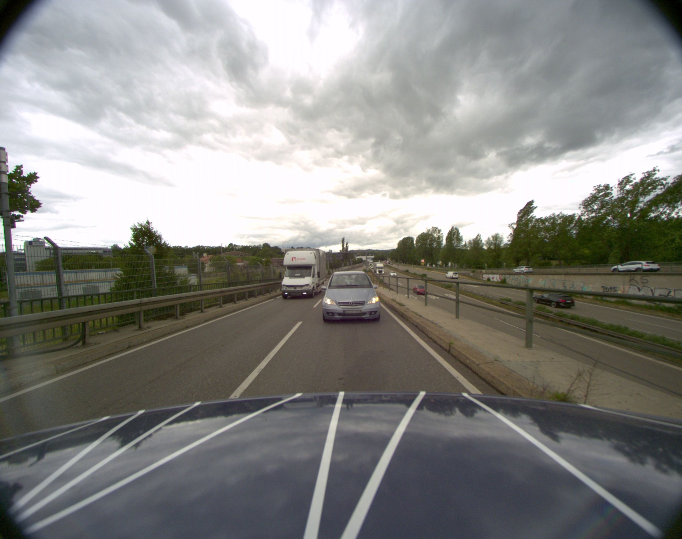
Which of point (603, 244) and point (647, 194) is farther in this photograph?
point (603, 244)

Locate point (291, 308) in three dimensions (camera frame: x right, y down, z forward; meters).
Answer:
(-2.40, 1.72, 11.27)

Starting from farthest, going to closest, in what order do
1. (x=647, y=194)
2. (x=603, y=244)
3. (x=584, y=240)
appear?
(x=584, y=240) → (x=603, y=244) → (x=647, y=194)

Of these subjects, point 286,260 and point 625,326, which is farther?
point 625,326

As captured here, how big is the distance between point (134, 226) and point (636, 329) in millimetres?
36366

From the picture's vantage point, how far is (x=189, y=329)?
7.14m

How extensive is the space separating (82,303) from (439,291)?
4531 centimetres

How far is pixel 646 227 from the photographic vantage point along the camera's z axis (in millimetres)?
41337

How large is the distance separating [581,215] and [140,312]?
2618 inches

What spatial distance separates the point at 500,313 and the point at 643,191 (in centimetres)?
3684

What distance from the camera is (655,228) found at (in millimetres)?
38287

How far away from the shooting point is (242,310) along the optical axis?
10.7 meters

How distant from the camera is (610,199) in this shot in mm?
44555

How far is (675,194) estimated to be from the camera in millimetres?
37840

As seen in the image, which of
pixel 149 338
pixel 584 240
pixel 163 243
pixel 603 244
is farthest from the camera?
pixel 584 240

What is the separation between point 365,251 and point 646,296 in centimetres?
5105

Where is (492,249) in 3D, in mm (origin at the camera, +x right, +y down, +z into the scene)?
(49569, -7489, 79009)

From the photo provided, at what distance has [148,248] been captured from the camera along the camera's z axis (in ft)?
35.3

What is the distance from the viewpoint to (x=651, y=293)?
88.6ft

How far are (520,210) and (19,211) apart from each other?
8688 centimetres

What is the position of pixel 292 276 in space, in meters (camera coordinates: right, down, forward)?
(-3.33, 0.28, 15.96)

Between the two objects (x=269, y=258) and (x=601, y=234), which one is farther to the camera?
(x=601, y=234)

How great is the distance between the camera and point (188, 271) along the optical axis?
953cm
